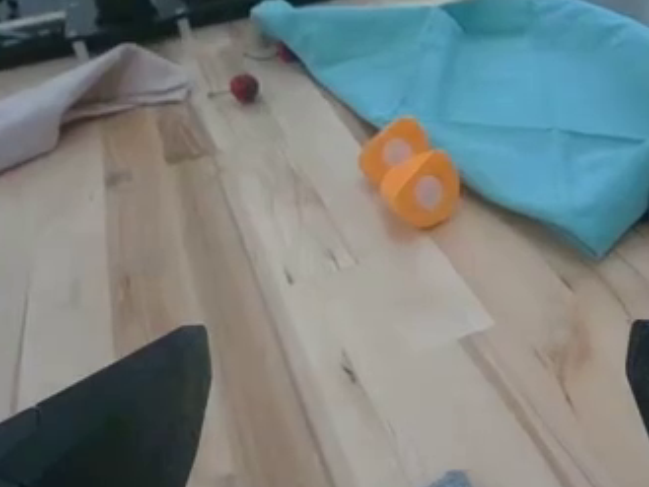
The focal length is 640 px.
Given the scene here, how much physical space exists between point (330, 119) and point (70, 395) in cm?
42.6

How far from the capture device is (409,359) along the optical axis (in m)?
0.287

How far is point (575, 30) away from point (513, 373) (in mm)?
361

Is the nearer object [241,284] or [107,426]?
[107,426]

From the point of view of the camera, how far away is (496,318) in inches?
11.82

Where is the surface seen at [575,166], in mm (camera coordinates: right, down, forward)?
(149, -46, 372)

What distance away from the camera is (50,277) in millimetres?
373

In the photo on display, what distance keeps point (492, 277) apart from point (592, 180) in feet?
0.272

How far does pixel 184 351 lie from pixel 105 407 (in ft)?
0.067

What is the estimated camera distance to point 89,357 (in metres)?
0.317

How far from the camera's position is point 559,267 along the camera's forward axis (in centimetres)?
32.3

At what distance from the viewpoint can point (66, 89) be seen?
509mm

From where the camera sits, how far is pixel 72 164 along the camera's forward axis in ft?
1.575

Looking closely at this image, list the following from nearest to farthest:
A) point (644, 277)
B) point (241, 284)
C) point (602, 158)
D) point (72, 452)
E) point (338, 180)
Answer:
1. point (72, 452)
2. point (644, 277)
3. point (241, 284)
4. point (602, 158)
5. point (338, 180)

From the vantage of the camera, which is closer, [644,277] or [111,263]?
[644,277]

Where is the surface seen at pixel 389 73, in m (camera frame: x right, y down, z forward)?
(0.052, -0.134, 0.502)

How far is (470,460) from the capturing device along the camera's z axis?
0.243 metres

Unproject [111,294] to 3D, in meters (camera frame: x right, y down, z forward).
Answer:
(-0.115, 0.028, 0.354)

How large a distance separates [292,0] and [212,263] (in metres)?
0.449

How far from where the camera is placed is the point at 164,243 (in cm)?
38.5

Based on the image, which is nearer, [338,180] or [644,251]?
[644,251]

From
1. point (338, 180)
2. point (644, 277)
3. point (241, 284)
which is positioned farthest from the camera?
point (338, 180)

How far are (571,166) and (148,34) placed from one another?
47.9cm
